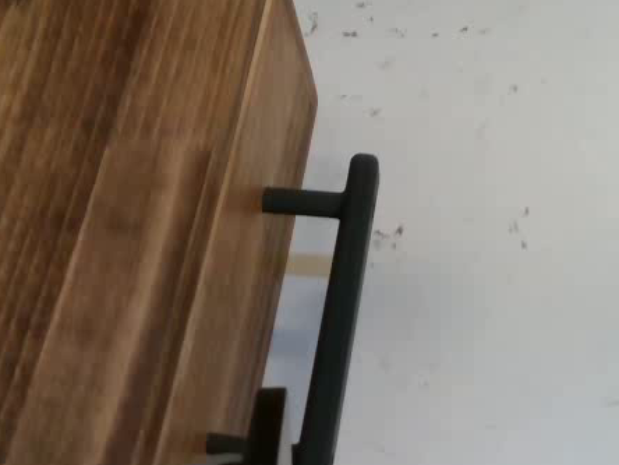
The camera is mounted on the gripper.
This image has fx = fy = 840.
The distance between the lens and the handle seen at <338, 319> is 15 inches.
The distance between the lens and the point at <601, 38> is 20 inches.
The distance between the lens and the point at <227, 347> is 15 inches.
The distance between the lens and the point at <237, 404> is 16 inches.
The distance between the lens and the point at <95, 140> is 14 inches.
The distance between the lens and the point at <487, 386> is 17 inches.
